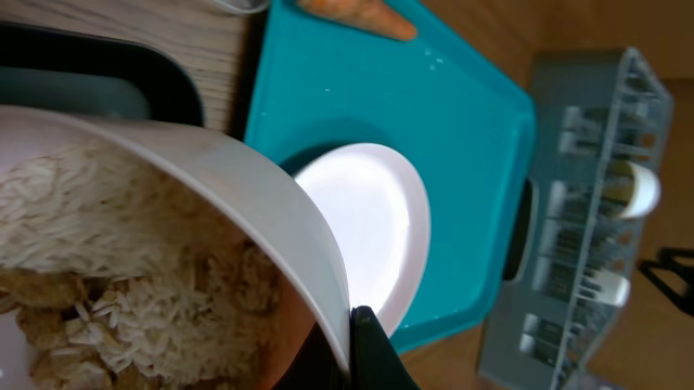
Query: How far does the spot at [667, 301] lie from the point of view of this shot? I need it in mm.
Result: 832 millimeters
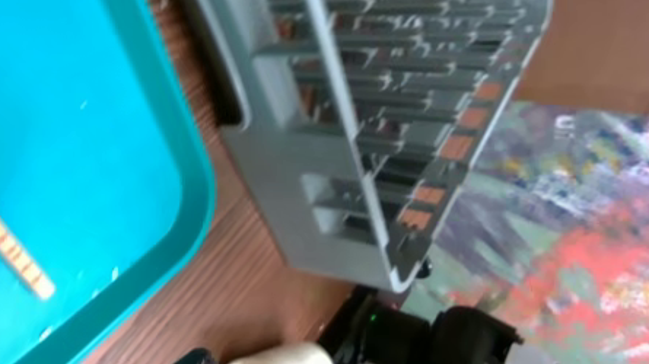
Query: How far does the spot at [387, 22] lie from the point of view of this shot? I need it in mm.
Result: 385 millimeters
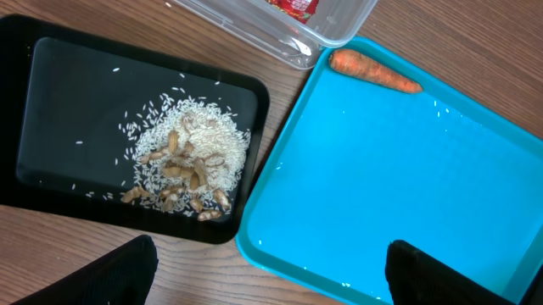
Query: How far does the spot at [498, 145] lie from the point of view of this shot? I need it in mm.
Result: 365 millimeters
